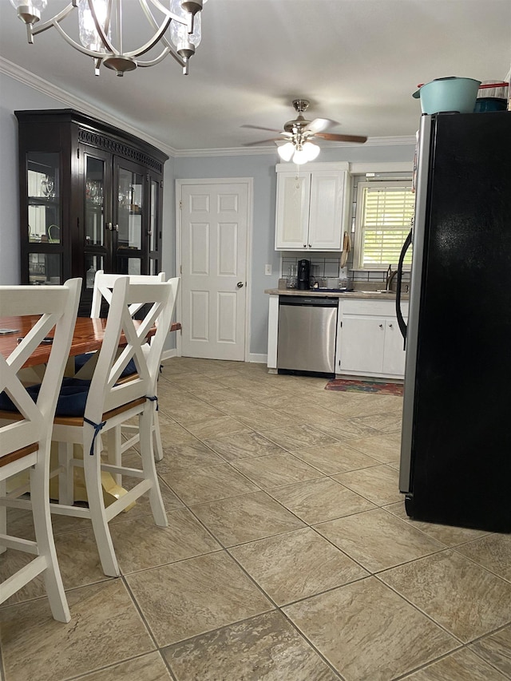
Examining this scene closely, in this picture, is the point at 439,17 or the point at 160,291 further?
the point at 439,17

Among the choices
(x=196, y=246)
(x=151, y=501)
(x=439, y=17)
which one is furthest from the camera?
(x=196, y=246)

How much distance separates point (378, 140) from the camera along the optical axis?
5434 mm

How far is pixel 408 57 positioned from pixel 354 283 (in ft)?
8.97

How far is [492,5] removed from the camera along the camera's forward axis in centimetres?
267

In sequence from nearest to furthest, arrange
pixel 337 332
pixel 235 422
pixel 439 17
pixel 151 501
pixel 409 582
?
pixel 409 582
pixel 151 501
pixel 439 17
pixel 235 422
pixel 337 332

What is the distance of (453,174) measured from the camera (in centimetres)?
209

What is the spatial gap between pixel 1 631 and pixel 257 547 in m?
0.91

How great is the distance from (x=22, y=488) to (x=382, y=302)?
3812mm

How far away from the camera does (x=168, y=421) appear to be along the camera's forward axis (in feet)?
11.9

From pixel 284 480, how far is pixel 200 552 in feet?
2.67

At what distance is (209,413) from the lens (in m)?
3.92

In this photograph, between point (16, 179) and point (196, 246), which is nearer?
point (16, 179)

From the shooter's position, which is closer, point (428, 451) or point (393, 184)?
point (428, 451)

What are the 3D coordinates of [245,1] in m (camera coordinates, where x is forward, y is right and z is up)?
(2.70, -0.05, 1.80)

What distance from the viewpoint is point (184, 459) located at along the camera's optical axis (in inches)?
115

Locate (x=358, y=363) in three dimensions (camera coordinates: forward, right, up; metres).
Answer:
(5.19, 1.05, -0.24)

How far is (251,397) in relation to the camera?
448cm

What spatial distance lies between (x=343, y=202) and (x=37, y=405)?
176 inches

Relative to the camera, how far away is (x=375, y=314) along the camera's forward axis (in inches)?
200

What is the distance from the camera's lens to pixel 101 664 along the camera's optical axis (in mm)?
1368

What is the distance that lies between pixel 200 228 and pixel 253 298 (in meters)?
1.07

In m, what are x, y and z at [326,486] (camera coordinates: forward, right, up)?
(2.61, 0.36, -0.75)
